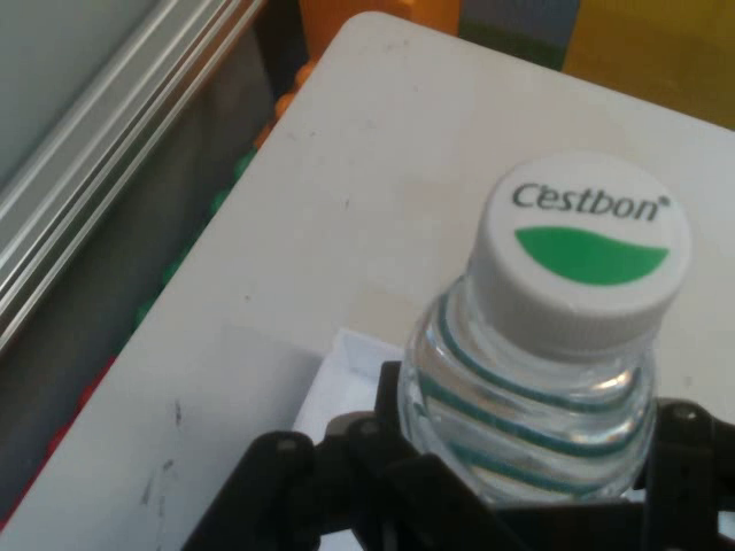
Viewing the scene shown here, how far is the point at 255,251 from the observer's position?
0.541 metres

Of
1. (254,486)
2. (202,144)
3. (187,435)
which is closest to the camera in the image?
(254,486)

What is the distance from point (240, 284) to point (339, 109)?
178 mm

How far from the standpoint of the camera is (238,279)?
53.2 centimetres

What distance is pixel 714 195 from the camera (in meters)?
0.541

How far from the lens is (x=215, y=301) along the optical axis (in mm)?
525

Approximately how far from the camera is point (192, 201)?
0.922 m

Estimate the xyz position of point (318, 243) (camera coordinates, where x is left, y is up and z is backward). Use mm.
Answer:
(39, 24, -541)

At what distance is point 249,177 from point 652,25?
1.777ft

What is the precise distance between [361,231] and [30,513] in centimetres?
30.2

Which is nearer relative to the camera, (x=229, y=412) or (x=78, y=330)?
(x=229, y=412)

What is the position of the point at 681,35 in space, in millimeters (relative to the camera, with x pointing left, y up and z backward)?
(-362, 278, -811)

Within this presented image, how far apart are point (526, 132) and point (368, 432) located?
1.592ft

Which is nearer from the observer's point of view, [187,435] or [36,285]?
[187,435]

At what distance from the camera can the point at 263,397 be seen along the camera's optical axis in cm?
49.2

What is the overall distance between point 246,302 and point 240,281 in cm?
1.8

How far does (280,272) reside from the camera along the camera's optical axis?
532 mm

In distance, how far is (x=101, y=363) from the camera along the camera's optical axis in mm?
832

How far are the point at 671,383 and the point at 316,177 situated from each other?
1.006ft

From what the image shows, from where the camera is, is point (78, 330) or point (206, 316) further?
point (78, 330)

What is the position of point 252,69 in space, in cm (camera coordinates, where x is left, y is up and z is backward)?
(16.0, 28.4, -96.2)

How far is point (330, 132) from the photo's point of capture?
58.5 centimetres

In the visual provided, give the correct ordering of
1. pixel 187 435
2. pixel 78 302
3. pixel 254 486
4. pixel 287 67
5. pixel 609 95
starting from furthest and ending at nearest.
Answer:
pixel 287 67 → pixel 78 302 → pixel 609 95 → pixel 187 435 → pixel 254 486
